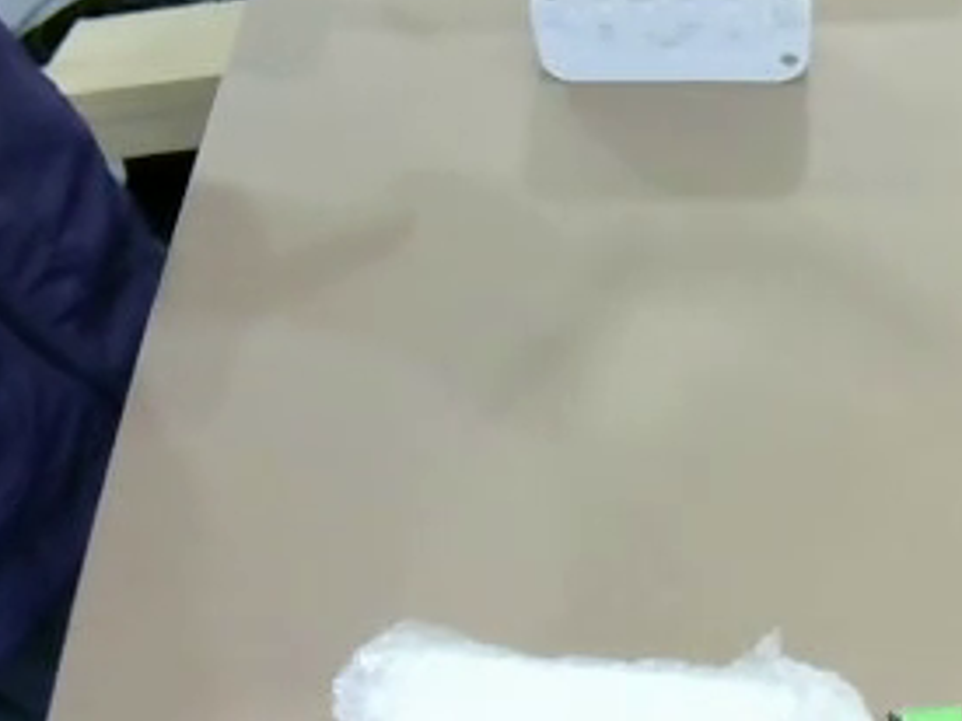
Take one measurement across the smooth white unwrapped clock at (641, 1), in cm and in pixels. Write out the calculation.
Actual size ≈ 13.4 cm
Endpoints: (529, 1), (809, 1)
Size in pixels = 809 - 529 = 280 px
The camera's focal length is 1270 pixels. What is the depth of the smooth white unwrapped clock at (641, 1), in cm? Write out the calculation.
Distance from the camera = focal length · actual size / size in pixels = 1270 · 13.4 / 280 = 60.8 cm
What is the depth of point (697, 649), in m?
0.48
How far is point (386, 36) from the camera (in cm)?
68.1
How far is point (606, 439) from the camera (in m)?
0.54
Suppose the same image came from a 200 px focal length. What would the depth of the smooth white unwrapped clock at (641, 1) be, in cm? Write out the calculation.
Distance from the camera = focal length · actual size / size in pixels = 200 · 13.4 / 280 = 9.6 cm
